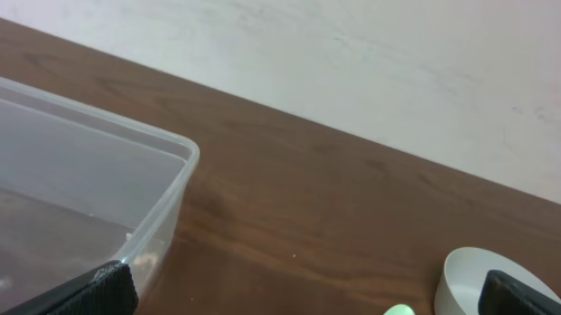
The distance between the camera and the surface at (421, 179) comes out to 21.3 inches.
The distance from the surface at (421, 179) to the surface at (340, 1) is 11.2 inches.
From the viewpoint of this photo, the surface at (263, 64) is 22.0 inches away.
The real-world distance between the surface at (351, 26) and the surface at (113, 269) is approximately 19.3 inches.
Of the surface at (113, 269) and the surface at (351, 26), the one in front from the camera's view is the surface at (113, 269).
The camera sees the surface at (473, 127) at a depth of 21.8 inches.
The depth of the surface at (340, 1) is 19.5 inches.
